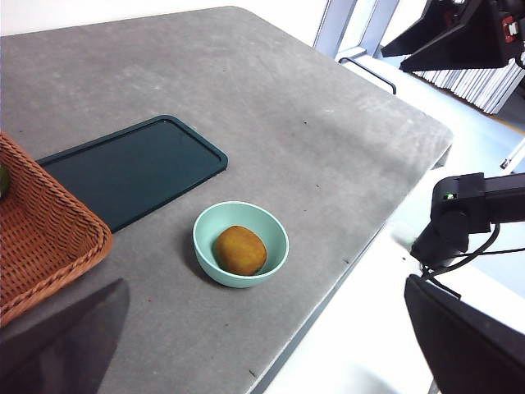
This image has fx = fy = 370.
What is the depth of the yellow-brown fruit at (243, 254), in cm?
48.2
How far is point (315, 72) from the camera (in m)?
1.00
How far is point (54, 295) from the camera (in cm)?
40.2
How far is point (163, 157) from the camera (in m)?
0.60
